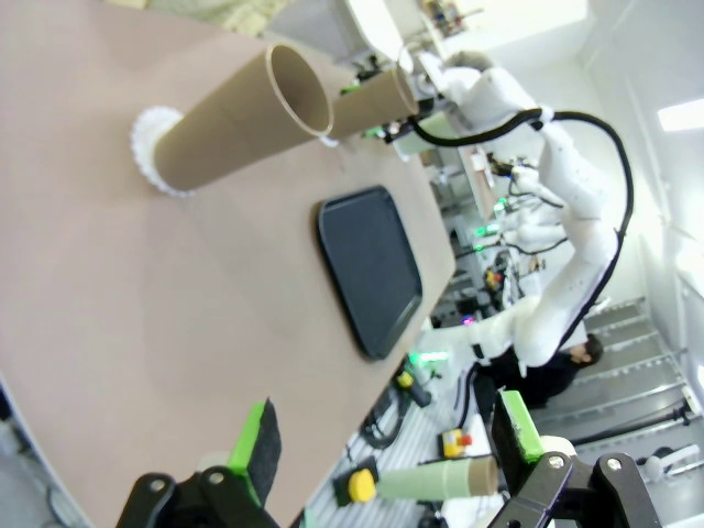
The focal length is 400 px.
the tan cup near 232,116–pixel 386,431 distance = 79.6 centimetres
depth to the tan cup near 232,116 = 28.5 centimetres
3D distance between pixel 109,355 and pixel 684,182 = 417.1 centimetres
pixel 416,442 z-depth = 100.5 centimetres
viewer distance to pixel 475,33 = 336.9 centimetres
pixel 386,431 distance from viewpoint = 88.3 centimetres
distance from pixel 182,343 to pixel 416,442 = 85.0 centimetres
